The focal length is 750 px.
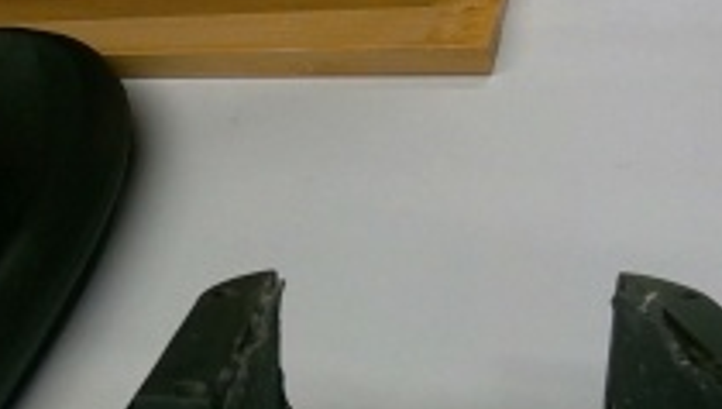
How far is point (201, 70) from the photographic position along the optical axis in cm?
23.8

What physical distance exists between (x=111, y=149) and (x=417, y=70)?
0.283 feet

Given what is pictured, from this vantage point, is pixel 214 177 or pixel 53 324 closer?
pixel 53 324

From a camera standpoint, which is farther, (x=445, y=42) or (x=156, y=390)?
(x=445, y=42)

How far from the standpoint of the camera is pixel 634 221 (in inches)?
6.52

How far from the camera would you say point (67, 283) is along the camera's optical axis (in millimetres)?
176

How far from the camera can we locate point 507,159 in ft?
0.61

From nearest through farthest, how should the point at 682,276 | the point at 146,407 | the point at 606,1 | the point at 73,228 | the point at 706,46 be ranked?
the point at 146,407
the point at 682,276
the point at 73,228
the point at 706,46
the point at 606,1

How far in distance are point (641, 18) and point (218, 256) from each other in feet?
0.44

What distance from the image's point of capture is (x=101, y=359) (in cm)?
17.1

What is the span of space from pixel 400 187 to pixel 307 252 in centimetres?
2.9

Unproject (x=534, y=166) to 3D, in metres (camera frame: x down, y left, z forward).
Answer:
(-0.009, -0.043, 0.184)

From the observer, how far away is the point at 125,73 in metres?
0.25

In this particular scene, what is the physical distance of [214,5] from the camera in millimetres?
259

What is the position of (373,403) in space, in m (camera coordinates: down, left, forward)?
(0.040, -0.003, 0.148)

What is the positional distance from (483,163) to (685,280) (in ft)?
0.19

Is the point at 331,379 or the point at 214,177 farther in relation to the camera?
the point at 214,177

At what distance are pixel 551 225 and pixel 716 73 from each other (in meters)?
0.07

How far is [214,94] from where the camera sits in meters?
0.23

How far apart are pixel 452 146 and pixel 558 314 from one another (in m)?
0.06

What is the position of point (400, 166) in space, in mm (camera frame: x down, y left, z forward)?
(-9, -10, 194)

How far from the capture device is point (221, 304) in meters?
0.09

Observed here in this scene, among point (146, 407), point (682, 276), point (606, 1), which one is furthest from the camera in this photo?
point (606, 1)
